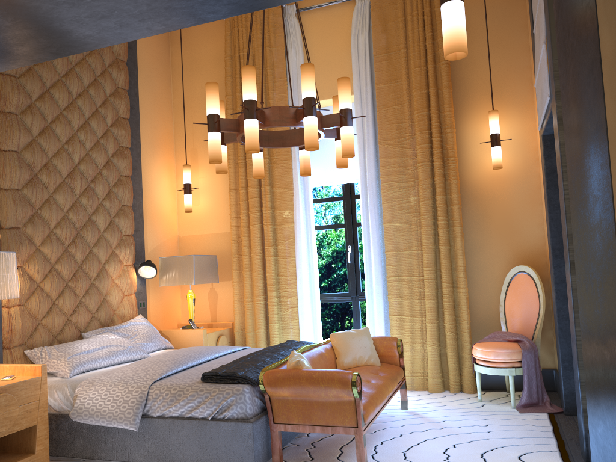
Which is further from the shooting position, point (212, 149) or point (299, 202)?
point (299, 202)

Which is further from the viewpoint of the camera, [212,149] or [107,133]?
[107,133]

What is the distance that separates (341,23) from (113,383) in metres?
4.19

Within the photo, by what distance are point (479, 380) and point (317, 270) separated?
75.5 inches

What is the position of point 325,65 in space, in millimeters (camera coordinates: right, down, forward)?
(182, -1877, 5659)

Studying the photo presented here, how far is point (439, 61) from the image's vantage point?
5096 mm

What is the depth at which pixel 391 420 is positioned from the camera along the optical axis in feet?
13.6

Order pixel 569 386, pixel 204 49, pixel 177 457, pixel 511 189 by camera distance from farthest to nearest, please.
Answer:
1. pixel 204 49
2. pixel 511 189
3. pixel 569 386
4. pixel 177 457

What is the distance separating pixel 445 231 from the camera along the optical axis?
4.97 metres

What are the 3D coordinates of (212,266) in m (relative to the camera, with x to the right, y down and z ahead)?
(-1.02, 0.25, 5.65)

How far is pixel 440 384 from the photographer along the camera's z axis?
495 centimetres

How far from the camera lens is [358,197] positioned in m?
5.75

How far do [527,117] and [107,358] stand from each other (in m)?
4.23

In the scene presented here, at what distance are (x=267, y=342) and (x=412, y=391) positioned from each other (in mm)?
1558

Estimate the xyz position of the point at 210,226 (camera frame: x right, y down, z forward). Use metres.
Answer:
(-1.11, -0.18, 6.06)

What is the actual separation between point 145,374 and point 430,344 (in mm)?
2625

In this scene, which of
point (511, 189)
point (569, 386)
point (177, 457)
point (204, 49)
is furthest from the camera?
point (204, 49)

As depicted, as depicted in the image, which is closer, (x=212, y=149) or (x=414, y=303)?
(x=212, y=149)

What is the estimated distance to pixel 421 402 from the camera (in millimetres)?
4630

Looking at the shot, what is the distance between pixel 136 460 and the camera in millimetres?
3374

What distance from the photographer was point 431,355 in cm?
496

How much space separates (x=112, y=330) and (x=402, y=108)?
3421mm

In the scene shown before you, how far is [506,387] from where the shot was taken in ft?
15.8
